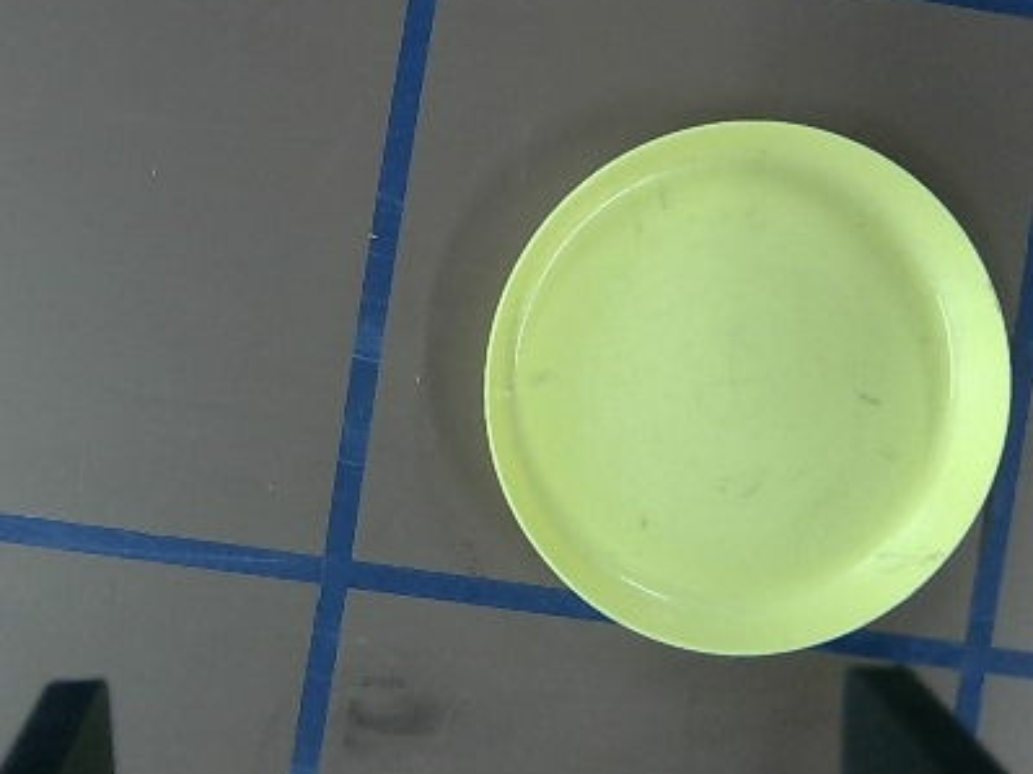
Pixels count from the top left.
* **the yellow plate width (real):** 7.3 inches
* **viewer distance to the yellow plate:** 16.8 inches
